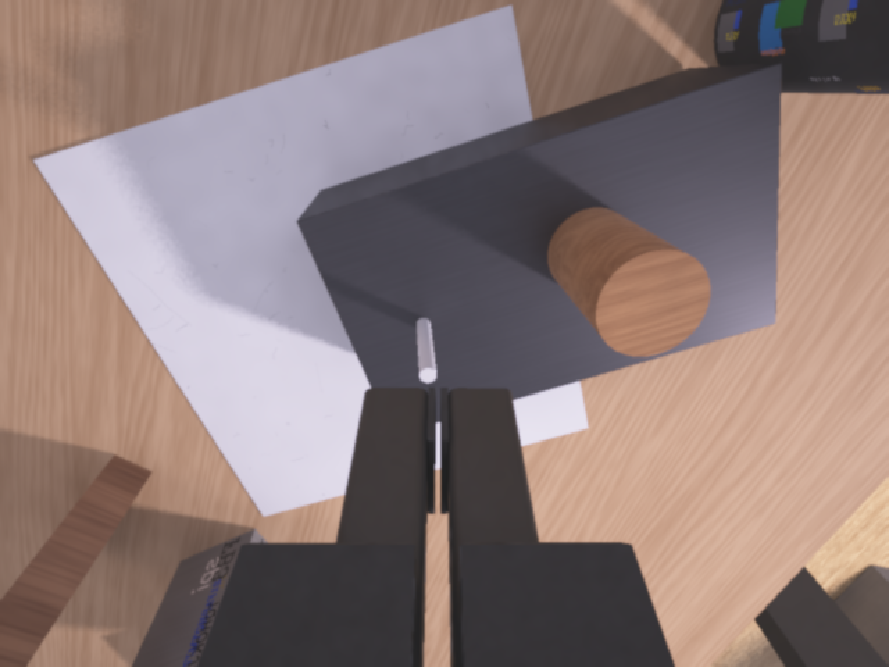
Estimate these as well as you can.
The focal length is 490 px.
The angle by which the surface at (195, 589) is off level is 90 degrees.
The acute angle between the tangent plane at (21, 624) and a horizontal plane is 90 degrees.
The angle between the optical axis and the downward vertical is 27 degrees.
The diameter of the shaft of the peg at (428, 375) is 0.007 meters.
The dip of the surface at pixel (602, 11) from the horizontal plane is 0 degrees.
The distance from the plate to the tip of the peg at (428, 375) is 0.048 meters.
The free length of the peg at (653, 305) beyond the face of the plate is 0.064 meters.
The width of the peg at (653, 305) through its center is 0.041 meters.
